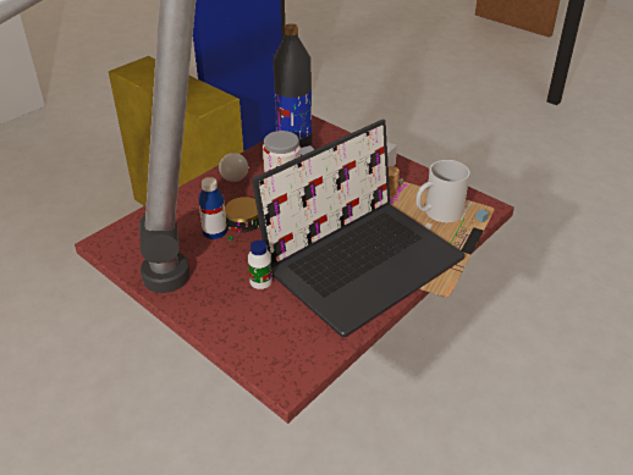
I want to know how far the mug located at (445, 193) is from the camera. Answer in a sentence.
That's 1.40 metres.
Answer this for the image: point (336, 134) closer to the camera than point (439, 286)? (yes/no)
no
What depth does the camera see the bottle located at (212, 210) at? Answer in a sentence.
It's about 1.36 metres away.
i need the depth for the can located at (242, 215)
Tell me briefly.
Depth: 1.41 metres.
